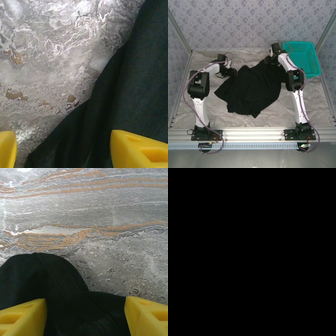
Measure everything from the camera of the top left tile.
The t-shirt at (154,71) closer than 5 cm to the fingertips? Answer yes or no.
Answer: No.
